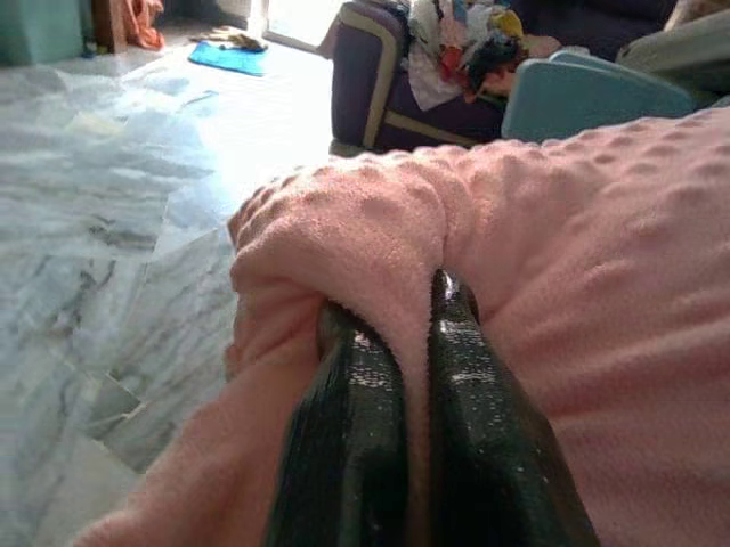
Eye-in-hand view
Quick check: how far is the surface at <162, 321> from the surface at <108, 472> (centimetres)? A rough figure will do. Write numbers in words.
Thirty-five centimetres.

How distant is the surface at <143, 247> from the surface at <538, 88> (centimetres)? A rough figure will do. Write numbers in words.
One hundred four centimetres.

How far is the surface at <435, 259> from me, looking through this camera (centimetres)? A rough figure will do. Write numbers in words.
Nine centimetres.

